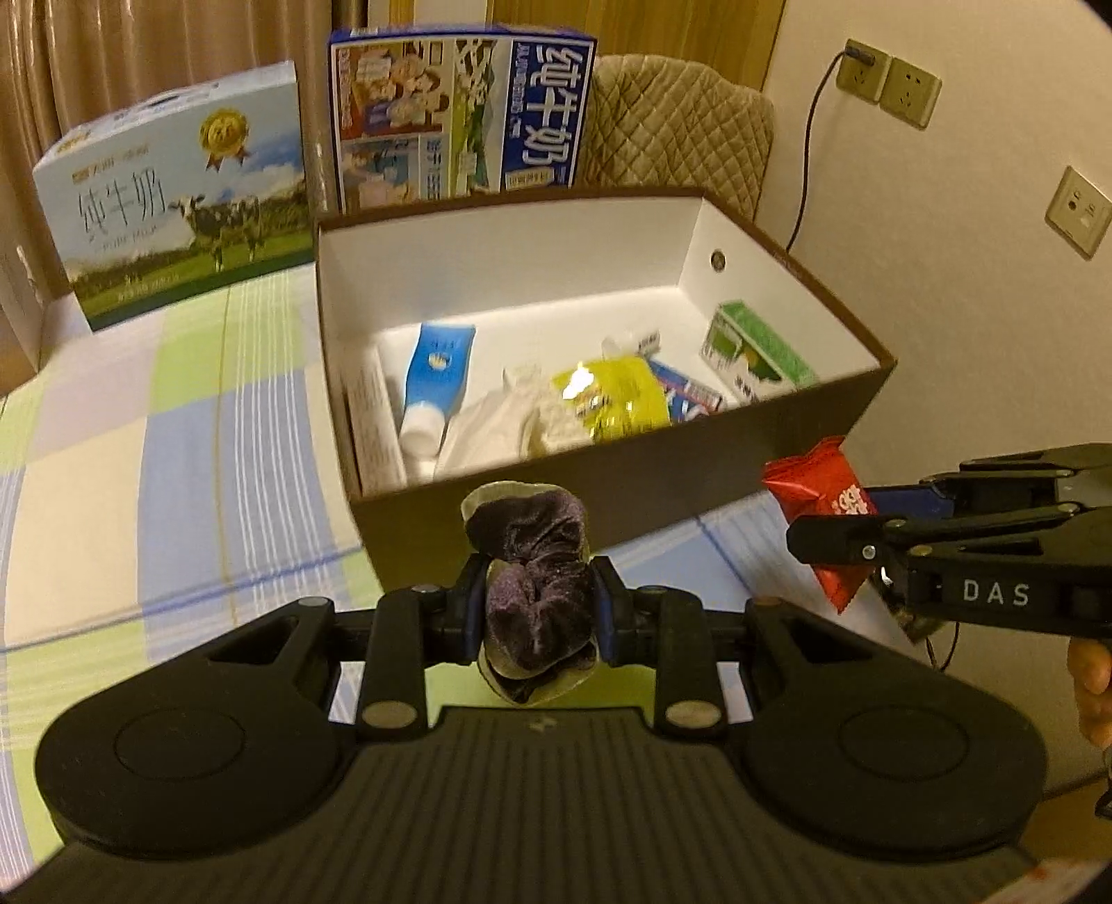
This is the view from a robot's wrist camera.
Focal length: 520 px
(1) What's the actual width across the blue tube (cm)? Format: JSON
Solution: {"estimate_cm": 4.0}
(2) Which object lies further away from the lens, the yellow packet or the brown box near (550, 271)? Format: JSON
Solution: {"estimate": "brown box"}
